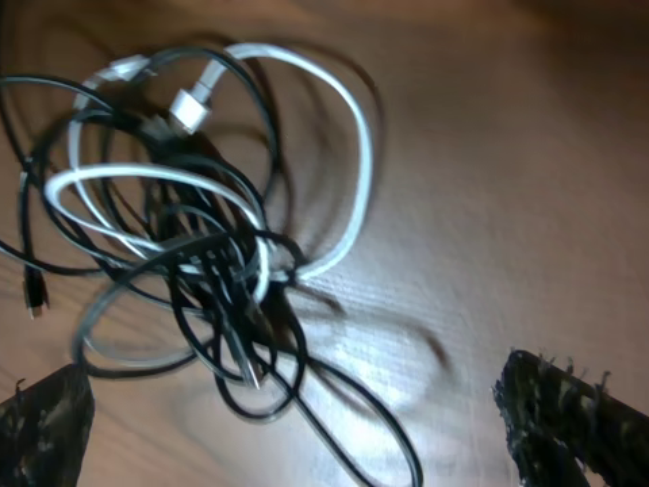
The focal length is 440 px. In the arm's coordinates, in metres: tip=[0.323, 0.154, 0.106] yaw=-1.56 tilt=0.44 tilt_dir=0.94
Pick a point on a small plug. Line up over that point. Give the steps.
Small plug: pixel (34, 279)
Spot straight below the gripper: (374, 276)
Offset right in the picture ≈ -0.221 m
Offset up in the picture ≈ -0.024 m
Picture right, in the arm's axes = (cos(yaw), sin(yaw)) = (cos(-1.56), sin(-1.56)) = (0.011, -1.000)
Picture up, in the arm's axes = (-sin(yaw), cos(yaw)) = (1.000, 0.011)
Move = offset right × picture right + offset up × picture up = -0.221 × (0.011, -1.000) + (-0.024) × (1.000, 0.011) = (-0.026, 0.221) m
Target = tip + move = (0.323, 0.154) + (-0.026, 0.221) = (0.297, 0.375) m
Length of the move = √((-0.026)² + 0.221²) = 0.223 m
Lined up before the move (within 0.02 m)? 0.223 ≥ 0.02, so no
